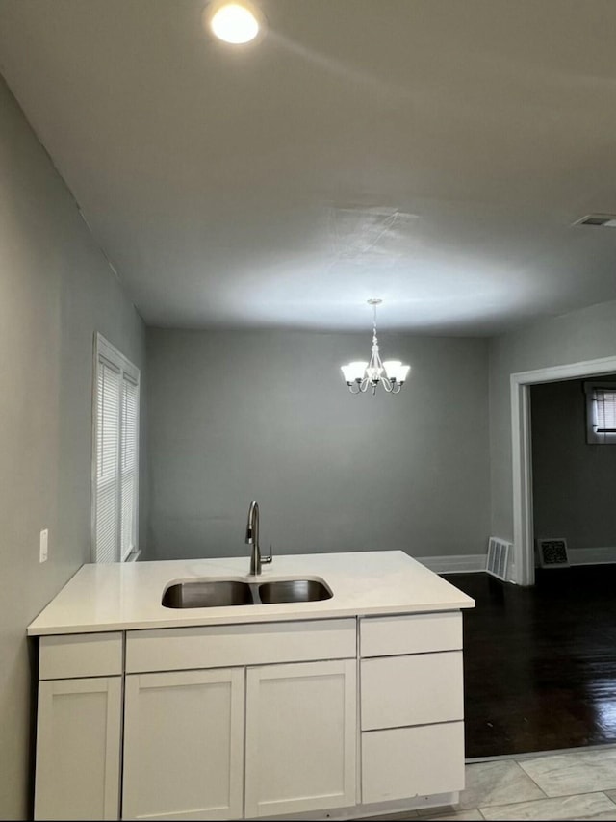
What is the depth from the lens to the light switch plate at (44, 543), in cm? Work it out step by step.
Edges: (44, 529), (44, 562)
True size across the view ≈ 12.4 cm
Size in the image = 562 − 529 = 33 px
Focal length ≈ 530 px
Distance = focal length × true size ÷ size in the image = 530 × 12.4 ÷ 33 = 199.2 cm
